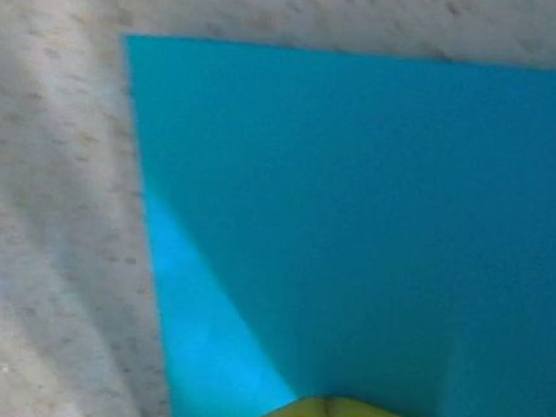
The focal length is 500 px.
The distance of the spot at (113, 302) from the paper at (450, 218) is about 4 inches.
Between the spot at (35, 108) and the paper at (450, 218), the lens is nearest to the paper at (450, 218).
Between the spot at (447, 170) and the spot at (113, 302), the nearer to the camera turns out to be the spot at (447, 170).
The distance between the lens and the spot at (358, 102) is 3 inches.
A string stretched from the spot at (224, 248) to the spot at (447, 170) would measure 2 inches.
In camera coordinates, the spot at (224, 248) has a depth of 4 inches.
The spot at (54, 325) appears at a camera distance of 7 inches.
